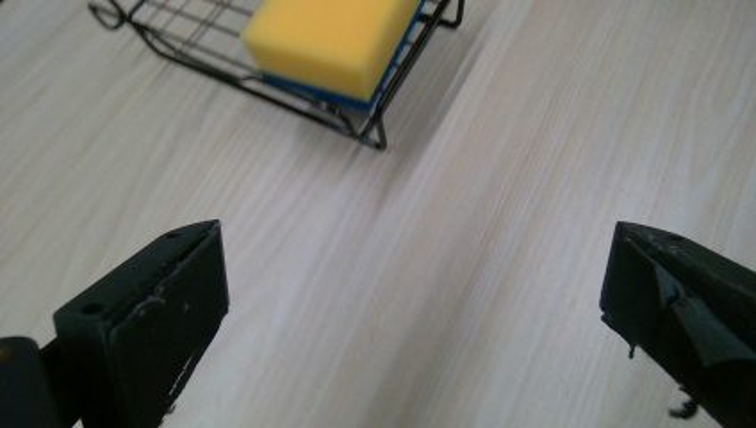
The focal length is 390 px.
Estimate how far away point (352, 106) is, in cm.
20.5
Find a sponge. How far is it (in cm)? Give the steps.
Pixel: (323, 43)
Edges: (252, 53), (396, 53)
Span in pixels = 396 − 252 = 144 px
Real span ≈ 7.5 cm
Depth = focal length × real span ÷ span in pixels = 390 × 7.5 ÷ 144 = 20.3 cm
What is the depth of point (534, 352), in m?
0.184
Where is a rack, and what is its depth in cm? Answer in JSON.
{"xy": [188, 29], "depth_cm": 29.5}
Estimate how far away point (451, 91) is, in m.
0.245
